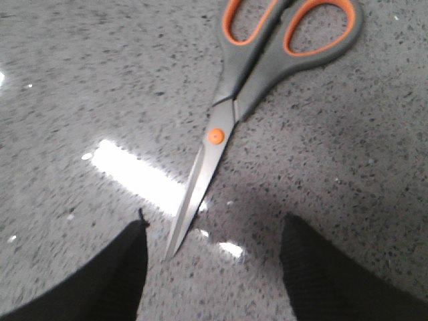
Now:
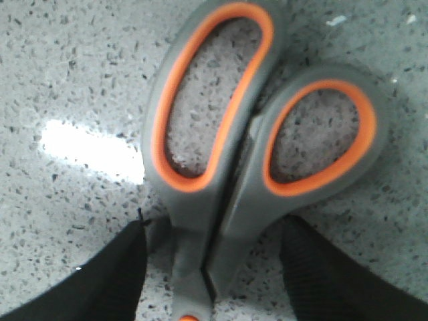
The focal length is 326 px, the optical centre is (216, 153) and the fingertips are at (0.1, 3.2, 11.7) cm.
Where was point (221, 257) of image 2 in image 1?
[246, 90]
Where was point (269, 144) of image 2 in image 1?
[290, 25]
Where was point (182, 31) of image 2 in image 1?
out of view
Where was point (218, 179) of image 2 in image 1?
[255, 43]
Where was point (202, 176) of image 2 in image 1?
[246, 40]
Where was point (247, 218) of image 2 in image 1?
[268, 66]
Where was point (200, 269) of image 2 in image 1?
[232, 96]
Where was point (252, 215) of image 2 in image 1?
[272, 65]
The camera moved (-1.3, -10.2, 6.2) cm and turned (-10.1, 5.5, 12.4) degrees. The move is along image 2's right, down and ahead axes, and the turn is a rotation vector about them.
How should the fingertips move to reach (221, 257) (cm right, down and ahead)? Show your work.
In image 1: (246, 90)
Lens distortion: small
Corrected for the turn = (246, 90) rotated by (10.1, -5.5, -12.4) degrees = (194, 26)
Disparity in y = 26 - 257 = -231 px
Pixels from centre = 26 - 153 = -127 px
Depth = (focal length * move down - pixels from centre * move ahead) / disparity = (326 * (-10.2) - (-127) * 6.2) / (-231) = (-3325.2 - (-787.4)) / (-231) = -2537.8 / (-231) = 11.0 cm
Right of the camera = (x - centre x) * depth / focal length = (221 - 216) * 11.0 / 326 = 0.2 cm
Down from the camera = (y - centre y) * depth / focal length = (257 - 153) * 11.0 / 326 = 3.5 cm
From the fingertips = (right, down, depth) - fingertips = (0.2, 3.5, 11.0) - (0.1, 3.2, 11.7) = (0.1, 0.3, -0.7) cm
Between the fingers? yes
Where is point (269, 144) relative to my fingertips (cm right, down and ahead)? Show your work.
In image 1: (290, 25)
Lens distortion: small
Corrected for the turn = (290, 25) rotated by (10.1, -5.5, -12.4) degrees = (225, -55)
Disparity in y = -55 - 144 = -199 px
Pixels from centre = -55 - 153 = -208 px
Depth = (focal length * move down - pixels from centre * move ahead) / disparity = (326 * (-10.2) - (-208) * 6.2) / (-199) = (-3325.2 - (-1289.6)) / (-199) = -2035.6 / (-199) = 10.2 cm
Right of the camera = (x - centre x) * depth / focal length = (269 - 216) * 10.2 / 326 = 1.7 cm
Down from the camera = (y - centre y) * depth / focal length = (144 - 153) * 10.2 / 326 = -0.3 cm
From the fingertips = (right, down, depth) - fingertips = (1.7, -0.3, 10.2) - (0.1, 3.2, 11.7) = (1.6, -3.5, -1.5) cm
Between the fingers? no
